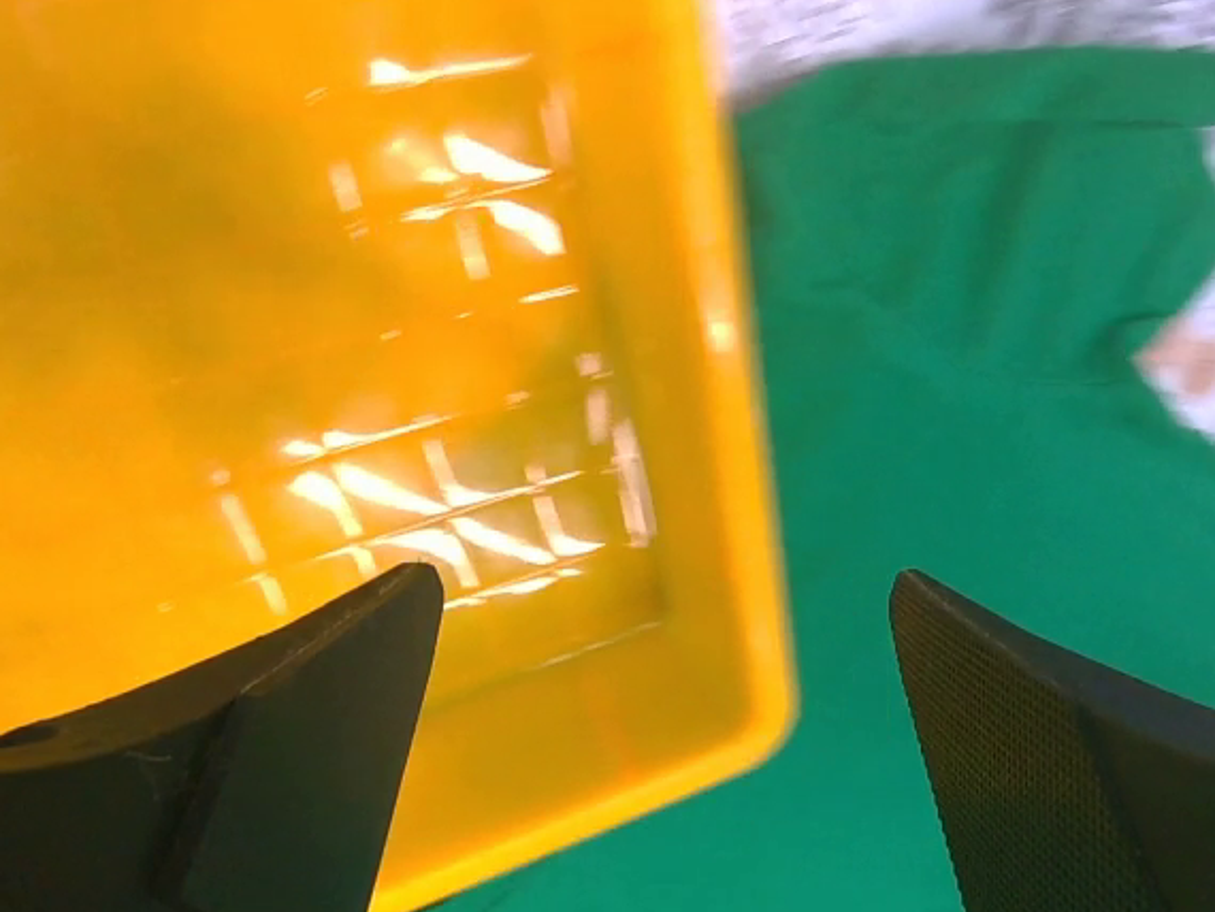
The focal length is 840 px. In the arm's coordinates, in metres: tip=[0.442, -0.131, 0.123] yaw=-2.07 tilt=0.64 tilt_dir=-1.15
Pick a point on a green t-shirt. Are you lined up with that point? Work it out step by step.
Green t-shirt: pixel (977, 224)
Going straight down, the gripper lands at: (508, 423)
Gap right in the picture ≈ 0.158 m
Gap up in the picture ≈ 0.051 m
Picture right, in the arm's axes = (cos(yaw), sin(yaw)) = (cos(-2.07), sin(-2.07)) = (-0.479, -0.878)
Picture up, in the arm's axes = (-sin(yaw), cos(yaw)) = (0.878, -0.479)
Move = gap right × picture right + gap up × picture up = 0.158 × (-0.479, -0.878) + 0.051 × (0.878, -0.479) = (-0.031, -0.163) m
Goal = tip + move = (0.442, -0.131) + (-0.031, -0.163) = (0.411, -0.294) m
Distance to move = √((-0.031)² + (-0.163)²) = 0.166 m
Lined up (within 0.02 m)? 0.166 ≥ 0.02, so no
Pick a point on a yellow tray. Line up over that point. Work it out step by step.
Yellow tray: pixel (371, 288)
Going straight down, the gripper lands at: (508, 423)
Gap right in the picture ≈ -0.033 m
Gap up in the picture ≈ 0.040 m
Picture right, in the arm's axes = (cos(yaw), sin(yaw)) = (cos(-2.07), sin(-2.07)) = (-0.479, -0.878)
Picture up, in the arm's axes = (-sin(yaw), cos(yaw)) = (0.878, -0.479)
Move = gap right × picture right + gap up × picture up = -0.033 × (-0.479, -0.878) + 0.040 × (0.878, -0.479) = (0.051, 0.010) m
Goal = tip + move = (0.442, -0.131) + (0.051, 0.010) = (0.493, -0.121) m
Distance to move = √(0.051² + 0.010²) = 0.052 m
Lined up before moving (within 0.02 m)? 0.052 ≥ 0.02, so no
